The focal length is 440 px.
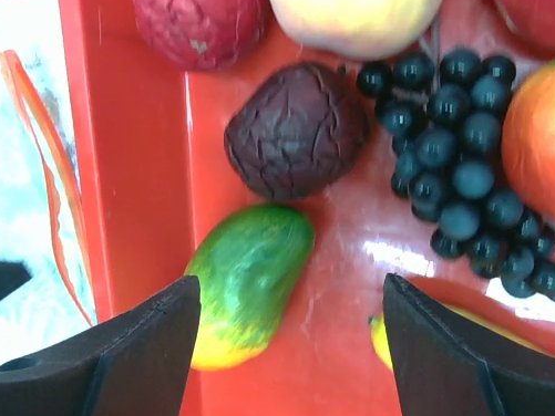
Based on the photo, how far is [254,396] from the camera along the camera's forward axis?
1.012 feet

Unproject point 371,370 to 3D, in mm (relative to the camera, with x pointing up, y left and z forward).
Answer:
(-103, -60, 268)

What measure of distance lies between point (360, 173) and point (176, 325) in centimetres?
15.7

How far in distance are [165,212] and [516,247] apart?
19.7cm

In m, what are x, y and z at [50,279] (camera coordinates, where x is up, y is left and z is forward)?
(-0.061, 0.193, 0.373)

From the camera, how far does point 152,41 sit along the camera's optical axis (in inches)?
8.59

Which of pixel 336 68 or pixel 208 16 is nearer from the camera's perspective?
pixel 208 16

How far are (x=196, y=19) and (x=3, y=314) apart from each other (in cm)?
35.3

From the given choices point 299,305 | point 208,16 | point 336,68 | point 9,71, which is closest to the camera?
point 208,16

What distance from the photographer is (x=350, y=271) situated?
0.261m

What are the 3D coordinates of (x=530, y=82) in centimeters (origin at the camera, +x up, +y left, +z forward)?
(4.8, -9.7, 16.4)

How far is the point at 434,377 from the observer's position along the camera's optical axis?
0.091 m

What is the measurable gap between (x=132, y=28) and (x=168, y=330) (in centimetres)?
18.5

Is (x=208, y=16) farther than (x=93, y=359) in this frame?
Yes

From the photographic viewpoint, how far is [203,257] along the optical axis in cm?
24.1

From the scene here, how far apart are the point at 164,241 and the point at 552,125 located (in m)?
0.216

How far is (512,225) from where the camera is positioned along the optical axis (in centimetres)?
18.1

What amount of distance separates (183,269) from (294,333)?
0.281 ft

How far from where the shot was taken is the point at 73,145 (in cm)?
33.2

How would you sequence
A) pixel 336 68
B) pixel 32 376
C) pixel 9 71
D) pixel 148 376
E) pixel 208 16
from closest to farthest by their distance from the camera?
1. pixel 32 376
2. pixel 148 376
3. pixel 208 16
4. pixel 336 68
5. pixel 9 71

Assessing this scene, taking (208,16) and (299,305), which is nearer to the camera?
(208,16)

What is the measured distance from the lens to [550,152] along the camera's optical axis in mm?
148

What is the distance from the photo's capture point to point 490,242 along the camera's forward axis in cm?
18.6
